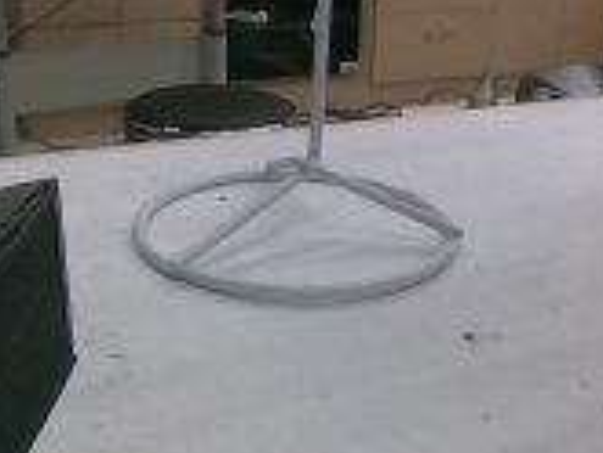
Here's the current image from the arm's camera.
In three-dimensional space, how far apart are pixel <571, 12> and pixel <12, 129>? No need to be exact. Answer: about 1911 millimeters
Between pixel <12, 129> and pixel <571, 199>, which is further from where the shot was taken? Answer: pixel <12, 129>
Tell me the distance from the viewpoint to pixel <199, 356>. No need to be exact. Answer: about 257 millimeters
Which is at a greater distance from the camera, pixel <429, 400> or pixel <268, 38>? Answer: pixel <268, 38>
For this photo, is pixel <1, 345> or pixel <571, 12> closer to the camera? Answer: pixel <1, 345>
What is the distance between pixel <268, 38> and pixel <429, 400>, measured point to point? No need to be exact. Answer: about 2245 millimeters
